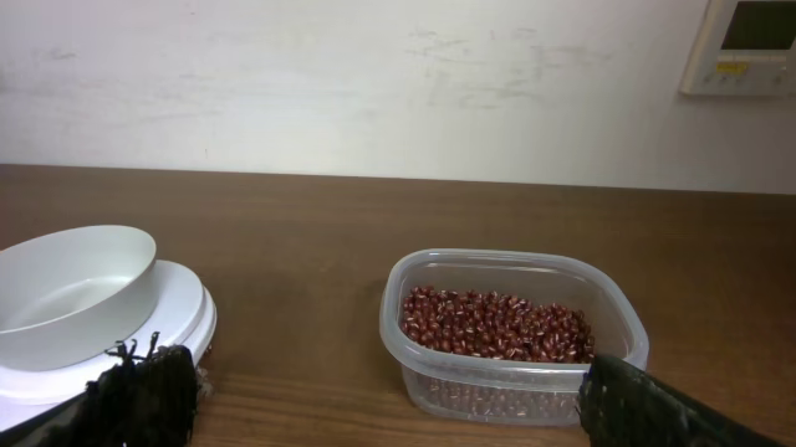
**Question:** Measure the sideways offset of the white bowl at x=76, y=281 from the jaws. Use inches.
**Answer:** left by 10.2

**Question:** What distance along the pointing axis separates the jaws from the white bowl at x=76, y=281? Use inches. Just the number.
**Answer:** 7.9

